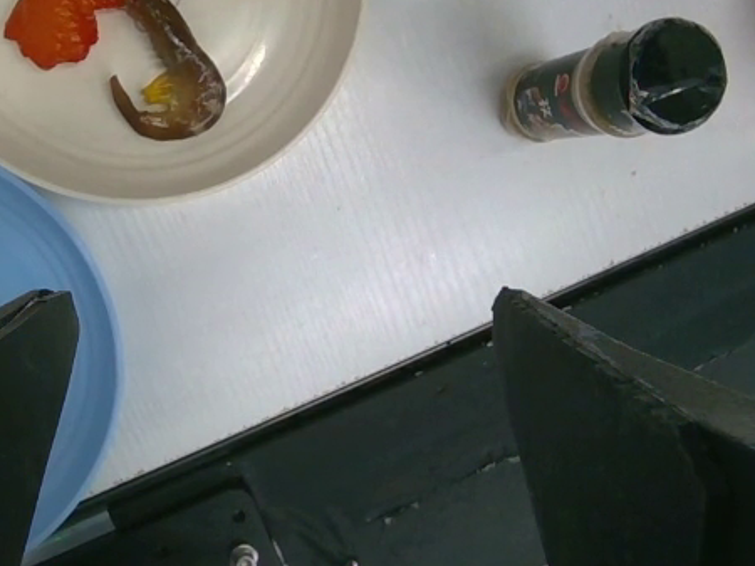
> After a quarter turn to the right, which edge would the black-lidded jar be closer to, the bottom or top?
bottom
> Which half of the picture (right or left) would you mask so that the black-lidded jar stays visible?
left
